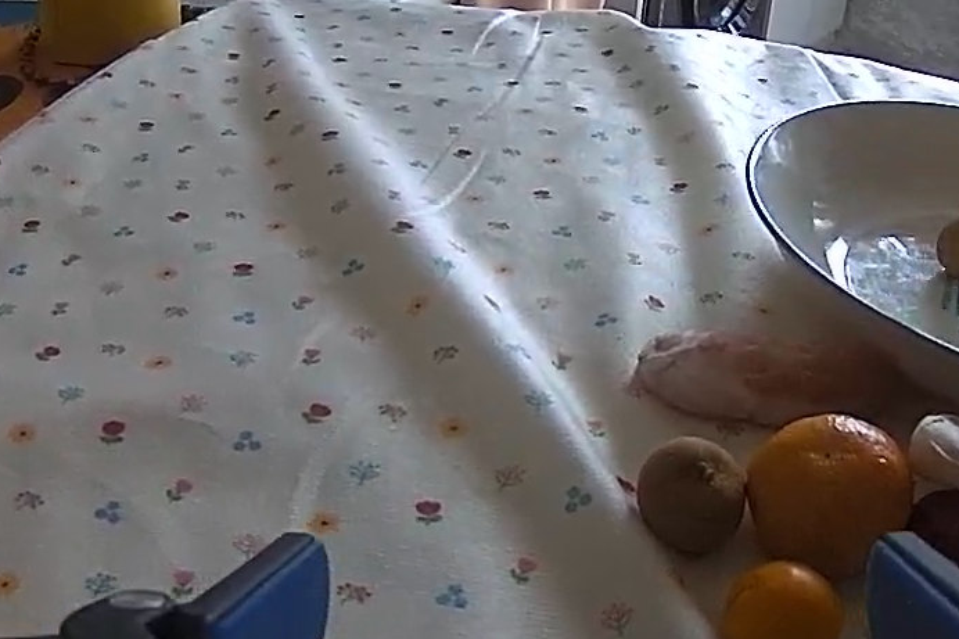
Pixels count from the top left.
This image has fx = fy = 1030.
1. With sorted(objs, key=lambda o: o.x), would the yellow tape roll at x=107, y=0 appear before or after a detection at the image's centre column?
Before.
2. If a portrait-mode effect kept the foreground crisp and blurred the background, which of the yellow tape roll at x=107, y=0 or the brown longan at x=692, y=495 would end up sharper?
The brown longan.
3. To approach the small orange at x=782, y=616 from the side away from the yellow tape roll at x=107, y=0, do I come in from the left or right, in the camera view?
Right.
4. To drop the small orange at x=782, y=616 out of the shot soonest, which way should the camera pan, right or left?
Left.
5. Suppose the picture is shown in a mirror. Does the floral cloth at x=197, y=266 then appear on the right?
Yes.
